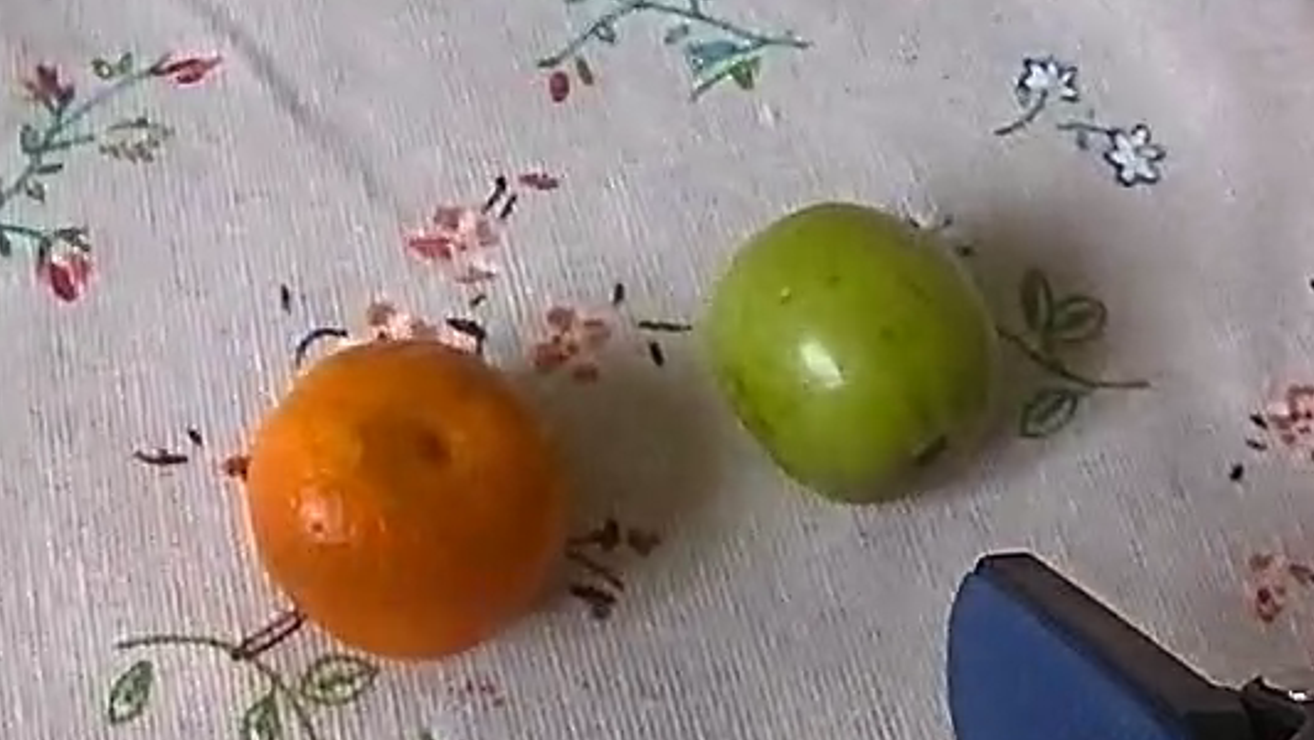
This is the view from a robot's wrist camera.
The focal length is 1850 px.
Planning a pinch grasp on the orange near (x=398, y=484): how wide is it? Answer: about 3.3 centimetres
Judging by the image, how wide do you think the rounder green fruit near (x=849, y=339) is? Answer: about 2.8 centimetres
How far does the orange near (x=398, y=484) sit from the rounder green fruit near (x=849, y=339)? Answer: about 4.9 centimetres
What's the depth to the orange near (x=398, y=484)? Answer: about 17.8 centimetres
